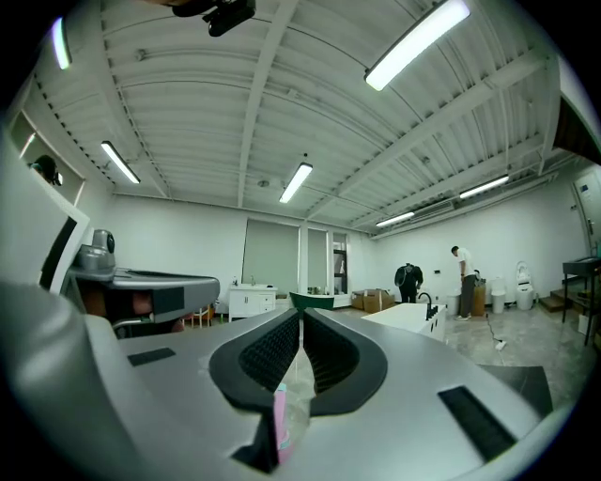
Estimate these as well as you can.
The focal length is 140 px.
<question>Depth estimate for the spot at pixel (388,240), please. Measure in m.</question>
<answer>4.64 m.</answer>
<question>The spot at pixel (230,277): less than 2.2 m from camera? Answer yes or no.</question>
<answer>No.</answer>
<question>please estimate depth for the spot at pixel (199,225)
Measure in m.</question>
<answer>3.04 m.</answer>
